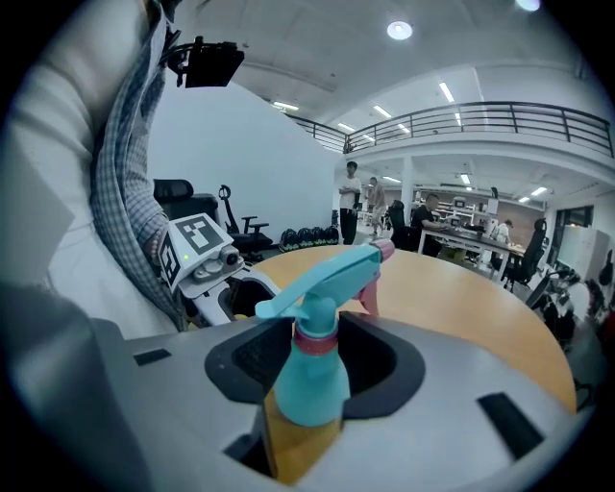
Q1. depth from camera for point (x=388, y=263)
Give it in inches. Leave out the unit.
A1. 22.0

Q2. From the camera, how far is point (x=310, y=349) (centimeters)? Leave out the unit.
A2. 9.1

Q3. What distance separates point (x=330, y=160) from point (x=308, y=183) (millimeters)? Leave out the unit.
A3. 827

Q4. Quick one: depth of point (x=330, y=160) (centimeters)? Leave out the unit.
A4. 298.3

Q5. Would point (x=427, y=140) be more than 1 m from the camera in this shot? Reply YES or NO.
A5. YES

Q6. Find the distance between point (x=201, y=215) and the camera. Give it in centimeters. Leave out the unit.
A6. 17.8

